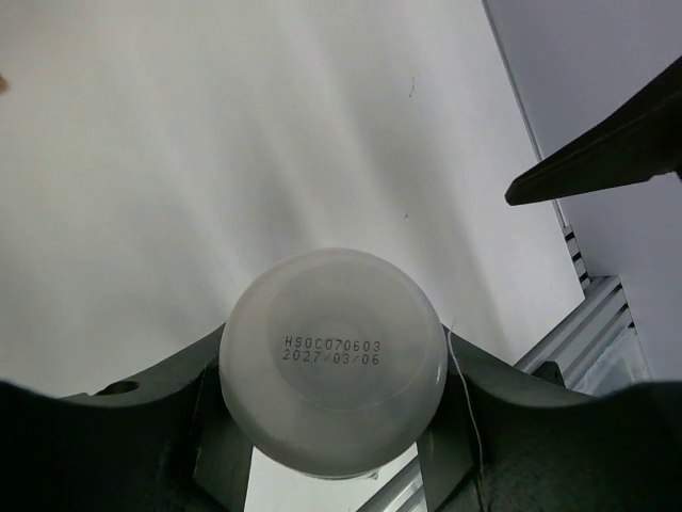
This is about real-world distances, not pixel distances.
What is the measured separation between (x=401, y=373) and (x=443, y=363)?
0.037 feet

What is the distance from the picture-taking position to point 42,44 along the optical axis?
24.3cm

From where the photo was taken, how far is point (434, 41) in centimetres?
44.0

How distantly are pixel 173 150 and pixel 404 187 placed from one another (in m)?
0.202

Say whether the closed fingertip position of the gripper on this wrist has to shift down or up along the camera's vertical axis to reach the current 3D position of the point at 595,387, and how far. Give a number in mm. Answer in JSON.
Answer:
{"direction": "down", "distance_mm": 139}

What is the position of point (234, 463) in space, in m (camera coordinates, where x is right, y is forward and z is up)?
(-0.027, 0.103, -0.051)

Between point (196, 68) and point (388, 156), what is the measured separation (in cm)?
17.4

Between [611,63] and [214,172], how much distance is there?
497 millimetres

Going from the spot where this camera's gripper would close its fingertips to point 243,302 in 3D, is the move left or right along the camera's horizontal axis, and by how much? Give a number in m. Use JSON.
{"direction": "left", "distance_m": 0.021}

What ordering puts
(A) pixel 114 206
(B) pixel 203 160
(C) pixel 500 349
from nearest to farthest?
1. (A) pixel 114 206
2. (B) pixel 203 160
3. (C) pixel 500 349

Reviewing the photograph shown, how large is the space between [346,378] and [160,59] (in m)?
0.281

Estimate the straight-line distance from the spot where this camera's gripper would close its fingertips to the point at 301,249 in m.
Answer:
0.172

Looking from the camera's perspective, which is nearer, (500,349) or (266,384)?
(266,384)

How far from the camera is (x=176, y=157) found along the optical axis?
0.275 m

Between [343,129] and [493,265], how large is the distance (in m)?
0.214

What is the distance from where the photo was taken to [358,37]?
381 millimetres

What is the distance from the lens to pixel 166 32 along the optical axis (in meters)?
0.284

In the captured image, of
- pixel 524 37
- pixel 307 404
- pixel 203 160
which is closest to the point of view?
pixel 307 404

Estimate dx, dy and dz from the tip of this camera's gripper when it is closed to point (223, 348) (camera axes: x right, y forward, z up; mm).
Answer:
(-24, -58, 0)

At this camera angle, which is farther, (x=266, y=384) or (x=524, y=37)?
(x=524, y=37)

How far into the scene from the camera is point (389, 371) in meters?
0.086

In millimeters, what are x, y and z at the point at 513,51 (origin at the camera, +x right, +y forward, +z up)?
(234, 566, 286)

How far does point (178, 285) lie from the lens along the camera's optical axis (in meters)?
0.264

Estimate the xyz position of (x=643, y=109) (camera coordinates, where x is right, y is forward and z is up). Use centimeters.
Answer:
(10.6, 14.5, 5.3)

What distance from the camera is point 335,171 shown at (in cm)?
34.4

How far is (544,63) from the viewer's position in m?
0.551

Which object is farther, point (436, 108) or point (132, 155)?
point (436, 108)
